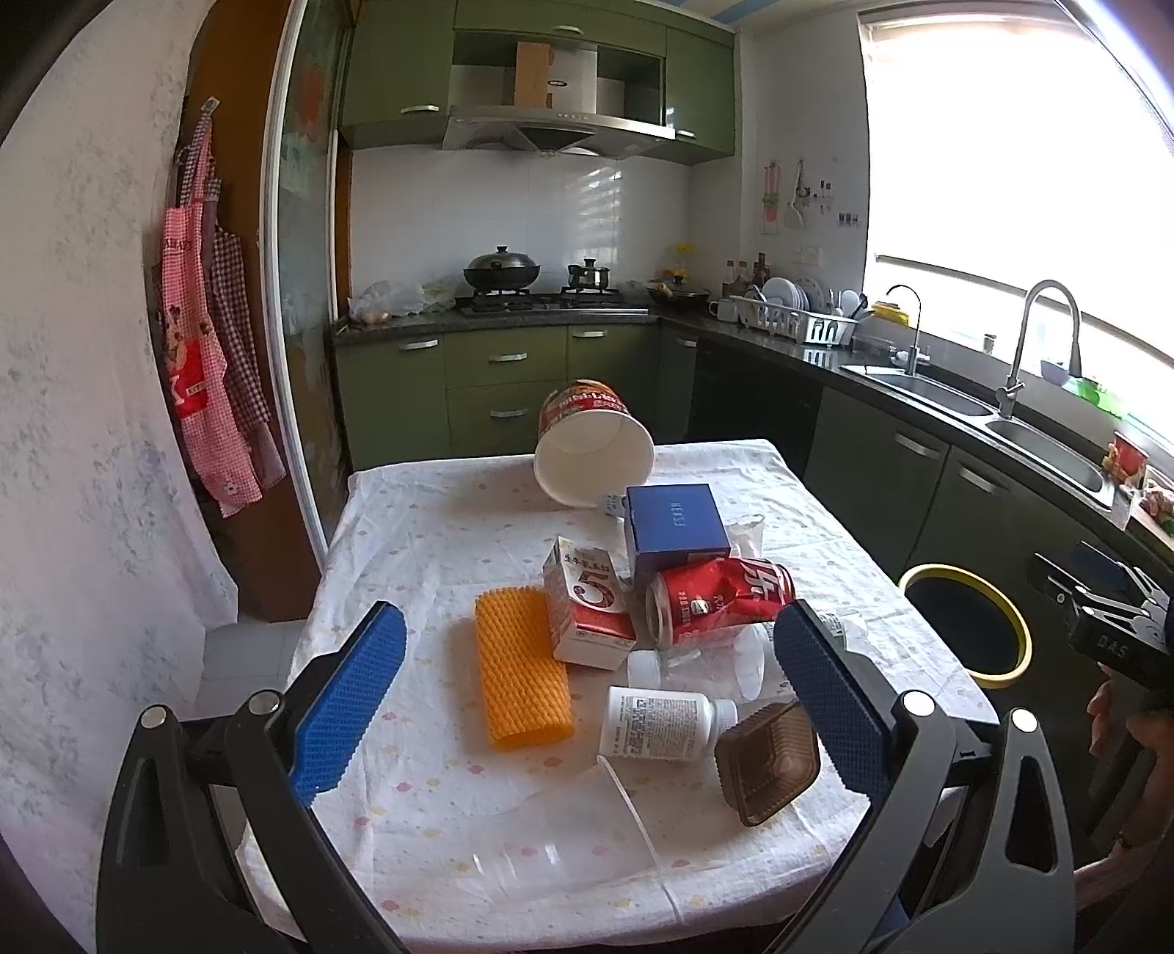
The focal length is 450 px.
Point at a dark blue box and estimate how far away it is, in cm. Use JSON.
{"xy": [674, 521], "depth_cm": 36.3}
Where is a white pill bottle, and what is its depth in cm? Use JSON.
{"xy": [646, 723], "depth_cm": 24.1}
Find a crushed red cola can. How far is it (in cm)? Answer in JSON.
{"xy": [695, 601], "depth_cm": 30.9}
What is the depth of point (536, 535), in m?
0.486
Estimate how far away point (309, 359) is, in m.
1.145
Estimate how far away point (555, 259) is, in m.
1.977
